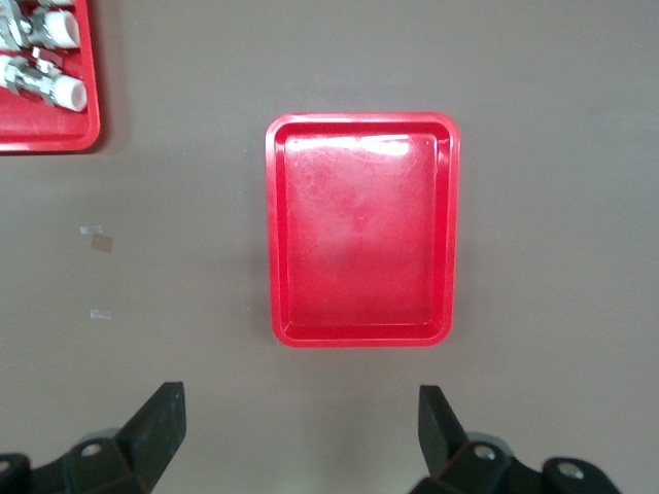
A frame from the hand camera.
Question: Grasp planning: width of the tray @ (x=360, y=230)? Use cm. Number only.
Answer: 26.6

